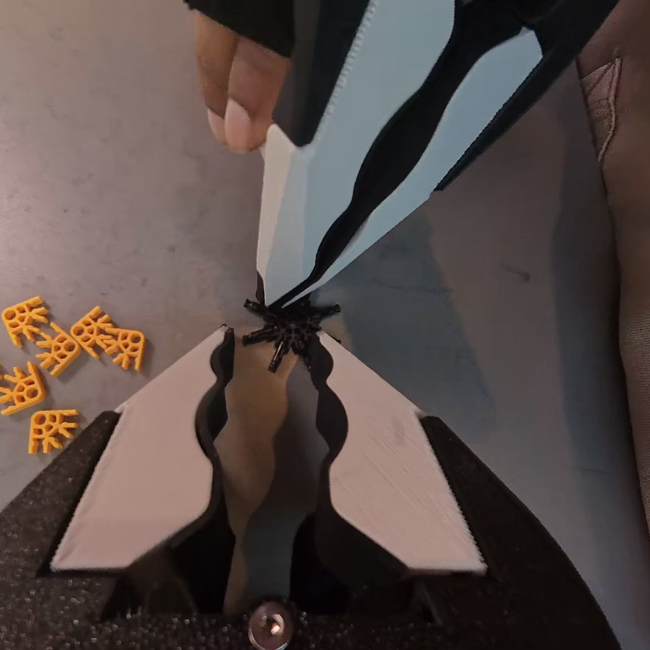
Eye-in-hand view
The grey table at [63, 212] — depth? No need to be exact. I'd estimate 15 centimeters.
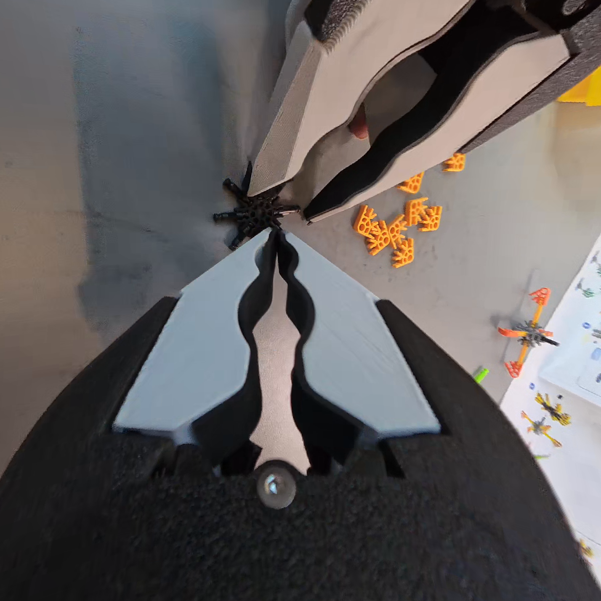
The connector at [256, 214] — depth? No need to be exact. I'd estimate 15 centimeters.
